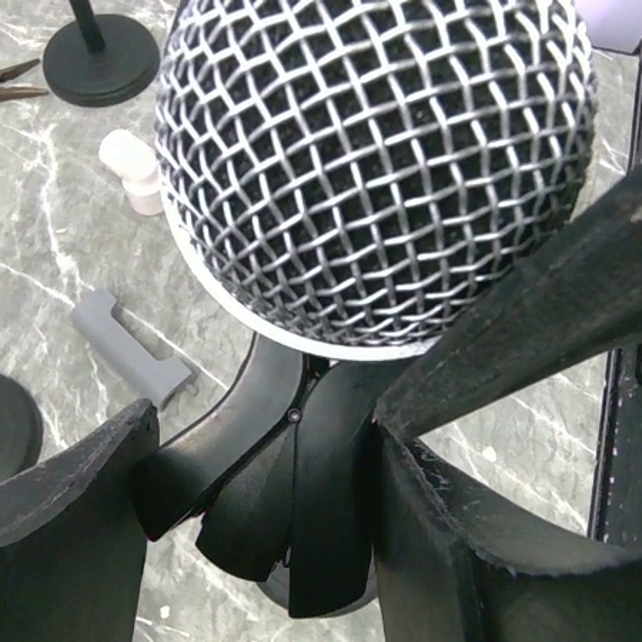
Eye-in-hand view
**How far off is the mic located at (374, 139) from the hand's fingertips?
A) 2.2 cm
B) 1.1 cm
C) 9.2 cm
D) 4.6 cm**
C

